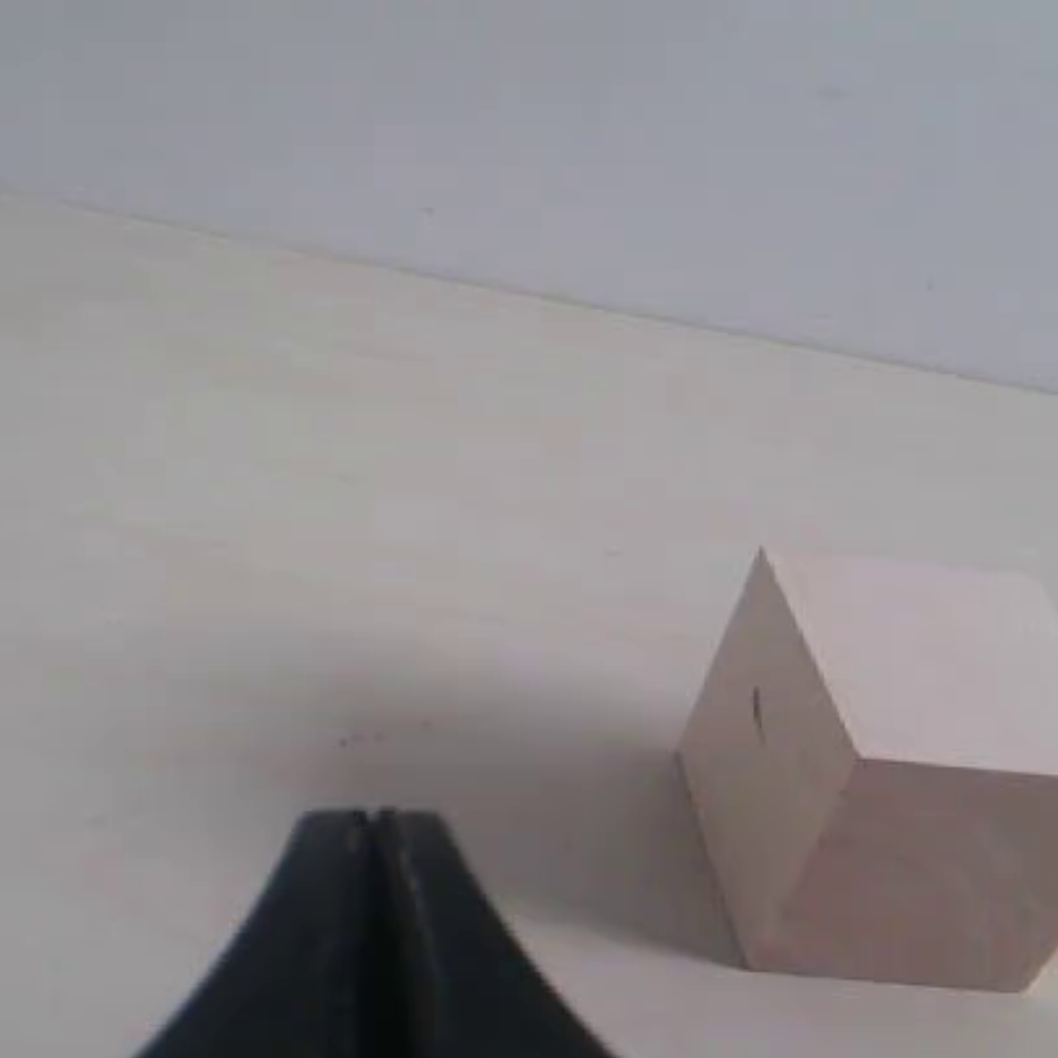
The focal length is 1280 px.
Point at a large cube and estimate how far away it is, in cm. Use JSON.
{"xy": [918, 765], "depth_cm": 29.0}
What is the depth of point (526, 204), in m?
0.646
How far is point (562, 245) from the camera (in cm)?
65.6
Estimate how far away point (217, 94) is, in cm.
63.2
